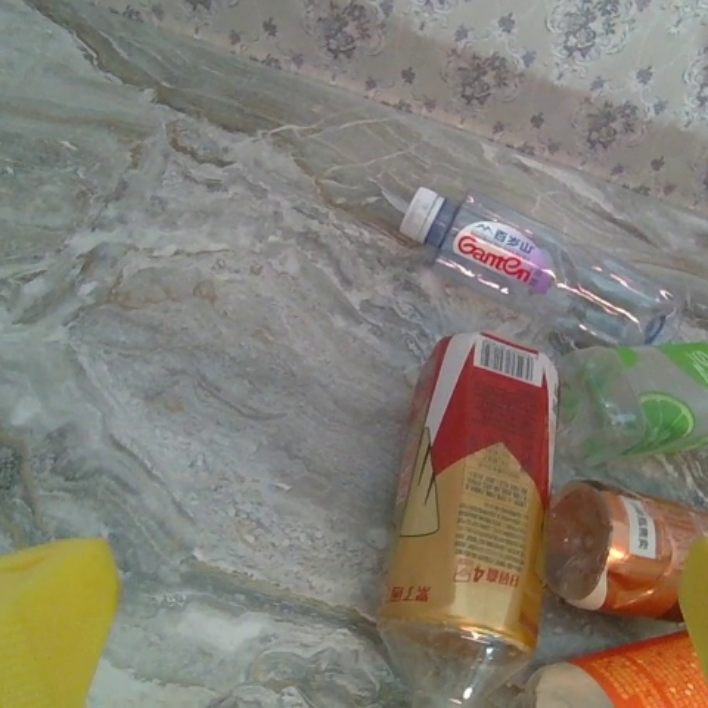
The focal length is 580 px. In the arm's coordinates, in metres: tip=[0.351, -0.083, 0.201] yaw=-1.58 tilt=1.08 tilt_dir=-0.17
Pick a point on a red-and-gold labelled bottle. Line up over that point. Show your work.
Red-and-gold labelled bottle: at (459, 612)
Spot straight below the gripper: (270, 683)
Gap right in the picture ≈ 0.060 m
Gap up in the picture ≈ 0.020 m
Picture right, in the arm's axes = (cos(yaw), sin(yaw)) = (cos(-1.58), sin(-1.58)) = (-0.009, -1.000)
Picture up, in the arm's axes = (-sin(yaw), cos(yaw)) = (1.000, -0.009)
Move = gap right * picture right + gap up * picture up = 0.060 * (-0.009, -1.000) + 0.020 * (1.000, -0.009) = (0.019, -0.060) m
Target = tip + move = (0.351, -0.083) + (0.019, -0.060) = (0.370, -0.143) m
Length of the move = sqrt(0.019^2 + (-0.060)^2) = 0.063 m
Lined up before moving (within 0.02 m)? 0.063 >= 0.02, so no
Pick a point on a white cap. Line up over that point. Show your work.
White cap: at (427, 202)
Spot straight below the gripper: (270, 683)
Gap right in the picture ≈ 0.059 m
Gap up in the picture ≈ 0.256 m
Picture right, in the arm's axes = (cos(yaw), sin(yaw)) = (cos(-1.58), sin(-1.58)) = (-0.009, -1.000)
Picture up, in the arm's axes = (-sin(yaw), cos(yaw)) = (1.000, -0.009)
Move = gap right * picture right + gap up * picture up = 0.059 * (-0.009, -1.000) + 0.256 * (1.000, -0.009) = (0.255, -0.061) m
Target = tip + move = (0.351, -0.083) + (0.255, -0.061) = (0.606, -0.144) m
Length of the move = sqrt(0.255^2 + (-0.061)^2) = 0.262 m
Lined up before moving (within 0.02 m)? 0.262 >= 0.02, so no
